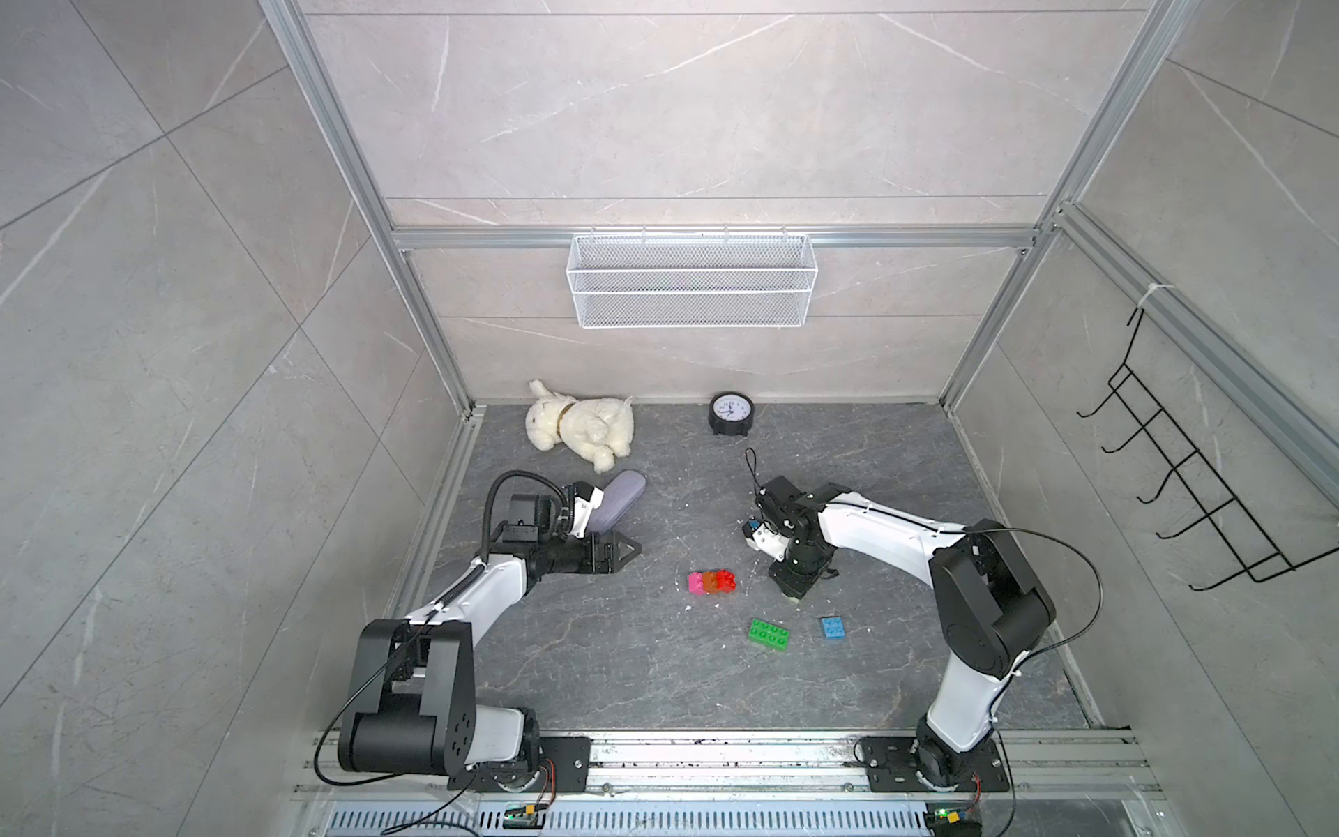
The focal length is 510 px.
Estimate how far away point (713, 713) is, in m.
0.798
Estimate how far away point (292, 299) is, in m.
0.724
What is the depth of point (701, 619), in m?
0.892
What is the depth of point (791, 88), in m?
0.763
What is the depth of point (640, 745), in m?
0.783
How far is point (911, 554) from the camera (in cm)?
54.9
